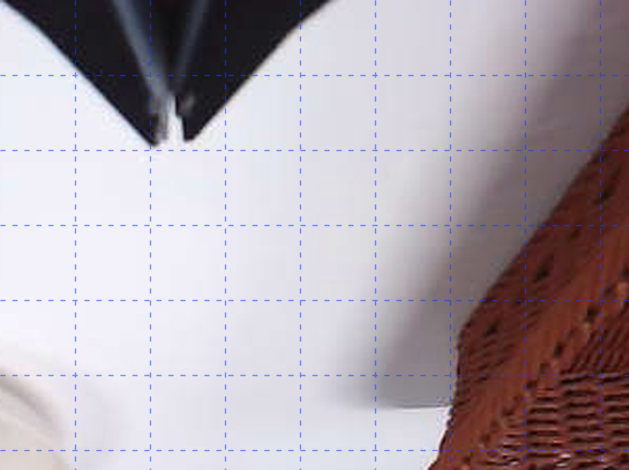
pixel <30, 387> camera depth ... 392 millimetres
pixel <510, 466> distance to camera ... 417 millimetres
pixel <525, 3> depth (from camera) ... 277 millimetres
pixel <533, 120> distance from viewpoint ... 317 millimetres
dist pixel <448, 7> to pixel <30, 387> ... 236 millimetres
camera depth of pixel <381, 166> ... 321 millimetres
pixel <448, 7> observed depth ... 272 millimetres
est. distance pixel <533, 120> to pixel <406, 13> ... 69 millimetres
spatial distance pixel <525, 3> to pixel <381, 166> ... 69 millimetres
